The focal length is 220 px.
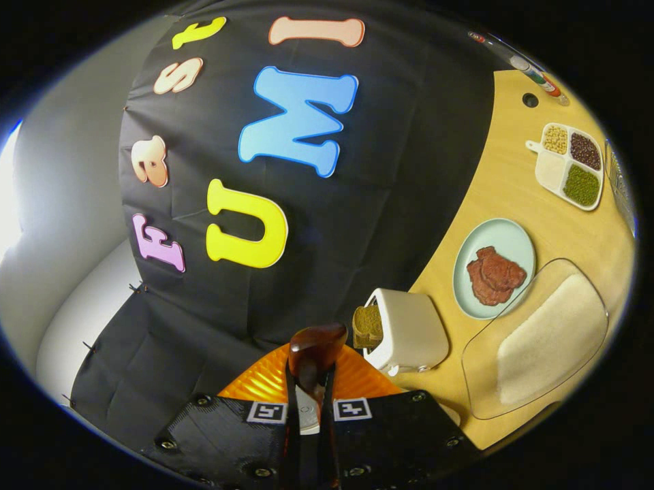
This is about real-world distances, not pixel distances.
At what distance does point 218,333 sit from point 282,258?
23.17 inches

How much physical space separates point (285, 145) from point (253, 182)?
0.507 ft

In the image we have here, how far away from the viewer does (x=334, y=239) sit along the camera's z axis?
0.66 meters

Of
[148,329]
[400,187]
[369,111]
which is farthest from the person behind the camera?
[148,329]

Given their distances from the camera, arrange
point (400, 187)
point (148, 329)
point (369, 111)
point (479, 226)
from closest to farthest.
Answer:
point (479, 226), point (369, 111), point (400, 187), point (148, 329)

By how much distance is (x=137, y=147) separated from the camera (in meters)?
0.54

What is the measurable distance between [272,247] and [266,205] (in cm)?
15.7

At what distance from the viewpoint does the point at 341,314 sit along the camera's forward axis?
78.1 cm

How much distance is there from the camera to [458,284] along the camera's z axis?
412 millimetres

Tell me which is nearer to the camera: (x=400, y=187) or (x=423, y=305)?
(x=423, y=305)

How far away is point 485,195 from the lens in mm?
418

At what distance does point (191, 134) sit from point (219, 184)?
0.760 ft

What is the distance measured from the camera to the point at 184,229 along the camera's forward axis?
686 mm

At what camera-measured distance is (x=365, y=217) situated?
61.5cm

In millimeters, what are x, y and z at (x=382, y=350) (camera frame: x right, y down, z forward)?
(111, 227, 365)

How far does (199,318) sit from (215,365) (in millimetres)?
278

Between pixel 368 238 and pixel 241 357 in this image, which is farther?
pixel 241 357

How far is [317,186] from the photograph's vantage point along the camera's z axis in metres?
0.59

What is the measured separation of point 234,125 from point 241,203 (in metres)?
0.28

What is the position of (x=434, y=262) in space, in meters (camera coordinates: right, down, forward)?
(0.317, 0.056, 0.588)

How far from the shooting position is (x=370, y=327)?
425 mm

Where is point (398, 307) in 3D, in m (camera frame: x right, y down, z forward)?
(0.154, 0.150, 0.432)

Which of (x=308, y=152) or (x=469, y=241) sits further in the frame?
(x=308, y=152)
